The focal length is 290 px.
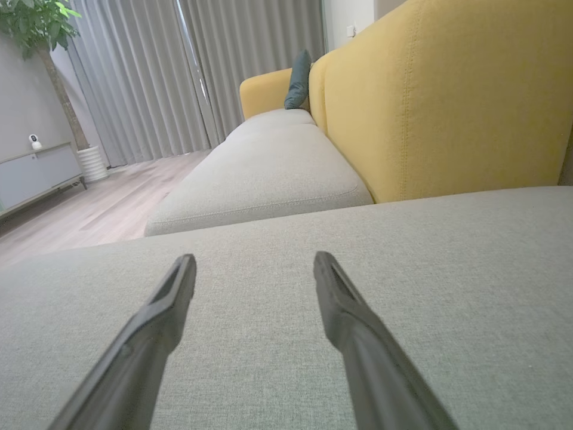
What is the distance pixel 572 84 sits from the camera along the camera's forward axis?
0.52 meters

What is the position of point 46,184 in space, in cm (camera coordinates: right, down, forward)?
(-211.7, -28.3, 236.7)

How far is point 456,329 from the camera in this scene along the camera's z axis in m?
0.22

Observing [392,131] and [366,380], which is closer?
[366,380]

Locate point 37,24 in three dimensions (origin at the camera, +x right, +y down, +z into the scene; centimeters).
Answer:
(-230.9, -179.3, 253.5)

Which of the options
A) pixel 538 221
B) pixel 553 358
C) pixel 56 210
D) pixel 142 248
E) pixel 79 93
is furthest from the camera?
pixel 79 93

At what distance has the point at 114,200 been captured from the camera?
2244 mm

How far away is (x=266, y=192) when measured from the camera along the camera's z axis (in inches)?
27.13

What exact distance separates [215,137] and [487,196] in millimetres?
3690

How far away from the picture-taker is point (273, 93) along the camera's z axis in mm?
2704

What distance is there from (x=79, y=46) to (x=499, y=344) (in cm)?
462.6

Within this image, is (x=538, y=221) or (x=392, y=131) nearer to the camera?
(x=538, y=221)

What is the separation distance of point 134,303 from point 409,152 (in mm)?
520

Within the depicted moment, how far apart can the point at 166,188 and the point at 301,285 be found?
228.2 centimetres

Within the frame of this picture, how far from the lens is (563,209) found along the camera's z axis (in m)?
0.38

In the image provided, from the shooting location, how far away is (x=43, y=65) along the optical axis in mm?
2921

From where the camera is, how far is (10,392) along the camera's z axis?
213 millimetres

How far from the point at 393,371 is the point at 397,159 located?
578 mm

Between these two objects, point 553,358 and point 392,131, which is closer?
point 553,358

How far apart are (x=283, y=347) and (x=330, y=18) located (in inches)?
129.74

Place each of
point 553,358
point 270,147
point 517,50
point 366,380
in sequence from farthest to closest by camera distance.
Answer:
point 270,147
point 517,50
point 553,358
point 366,380

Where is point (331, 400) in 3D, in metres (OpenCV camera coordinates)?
(0.030, 0.121, 0.186)

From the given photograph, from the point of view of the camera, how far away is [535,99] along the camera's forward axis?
1.711ft
